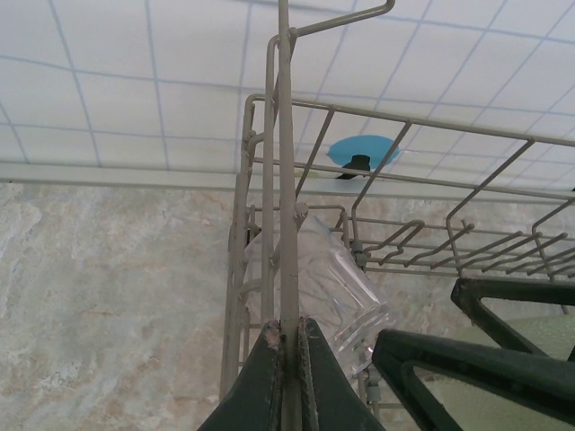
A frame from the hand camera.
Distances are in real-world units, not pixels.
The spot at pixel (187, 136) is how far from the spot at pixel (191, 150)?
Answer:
~2.1 cm
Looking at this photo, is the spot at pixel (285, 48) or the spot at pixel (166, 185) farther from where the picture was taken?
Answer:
the spot at pixel (166, 185)
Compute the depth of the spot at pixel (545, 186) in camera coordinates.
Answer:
~51.4 cm
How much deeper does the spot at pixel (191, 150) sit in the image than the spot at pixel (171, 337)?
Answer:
~9.5 cm
